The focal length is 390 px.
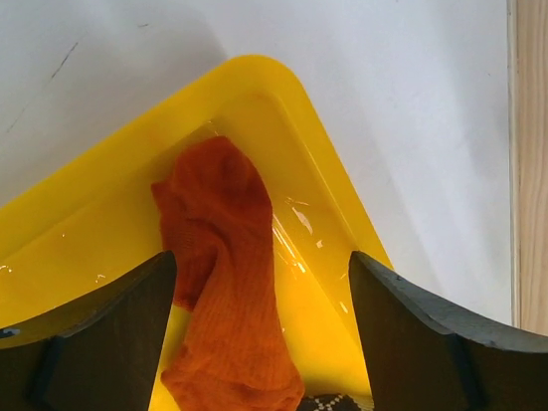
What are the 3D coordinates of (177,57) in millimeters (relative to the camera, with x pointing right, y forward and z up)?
(-43, 172, 65)

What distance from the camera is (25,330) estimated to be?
75 mm

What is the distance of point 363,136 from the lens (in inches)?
8.69

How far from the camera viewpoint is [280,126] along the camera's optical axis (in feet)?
0.459

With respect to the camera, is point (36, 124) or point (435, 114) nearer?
point (36, 124)

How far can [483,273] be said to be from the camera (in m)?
0.279

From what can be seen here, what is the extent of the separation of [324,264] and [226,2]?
0.434 feet

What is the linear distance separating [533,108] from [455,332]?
23.7 cm

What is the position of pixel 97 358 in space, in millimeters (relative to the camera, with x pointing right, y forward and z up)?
(-38, 82, -33)

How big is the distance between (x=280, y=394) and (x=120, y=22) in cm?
17.9

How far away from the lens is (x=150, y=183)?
0.554 feet

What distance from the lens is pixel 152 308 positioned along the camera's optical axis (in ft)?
0.395

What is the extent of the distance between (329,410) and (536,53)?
0.805 feet

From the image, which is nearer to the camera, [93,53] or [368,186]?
[93,53]

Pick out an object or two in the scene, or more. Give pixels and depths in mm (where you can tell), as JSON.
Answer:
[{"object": "yellow tray", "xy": [94, 201]}, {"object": "orange sock", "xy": [228, 319], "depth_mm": 166}]

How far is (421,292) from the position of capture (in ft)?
0.336

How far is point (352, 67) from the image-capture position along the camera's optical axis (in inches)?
8.35

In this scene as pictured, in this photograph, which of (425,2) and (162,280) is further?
(425,2)
